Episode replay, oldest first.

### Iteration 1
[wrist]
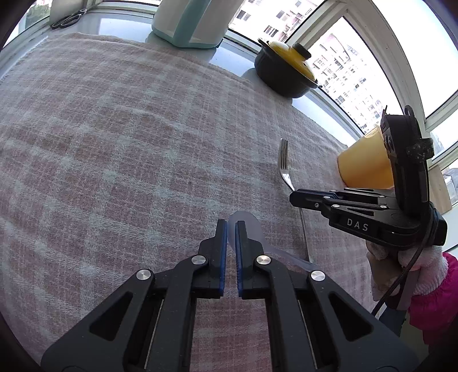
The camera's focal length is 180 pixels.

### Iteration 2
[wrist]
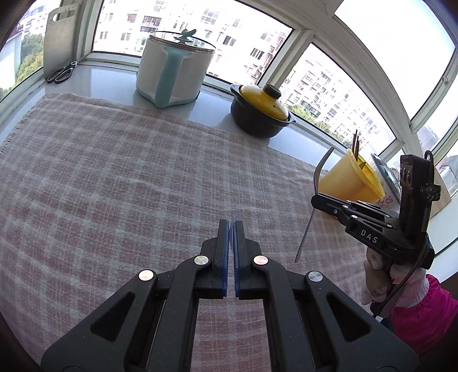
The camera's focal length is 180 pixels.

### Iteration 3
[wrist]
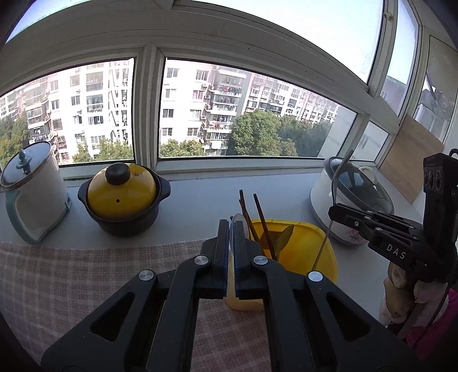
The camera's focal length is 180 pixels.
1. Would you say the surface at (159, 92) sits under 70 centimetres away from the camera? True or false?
True
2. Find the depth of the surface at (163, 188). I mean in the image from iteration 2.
24.2 centimetres
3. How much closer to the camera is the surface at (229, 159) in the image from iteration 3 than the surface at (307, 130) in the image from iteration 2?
8.8 centimetres
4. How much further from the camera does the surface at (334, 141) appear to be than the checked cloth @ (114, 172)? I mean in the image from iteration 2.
52.0 centimetres
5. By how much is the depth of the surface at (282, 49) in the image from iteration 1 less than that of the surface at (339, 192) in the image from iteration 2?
5.2 centimetres
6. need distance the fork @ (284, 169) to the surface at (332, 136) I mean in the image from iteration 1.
30.2 centimetres
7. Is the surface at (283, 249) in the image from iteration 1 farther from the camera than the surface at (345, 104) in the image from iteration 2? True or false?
False
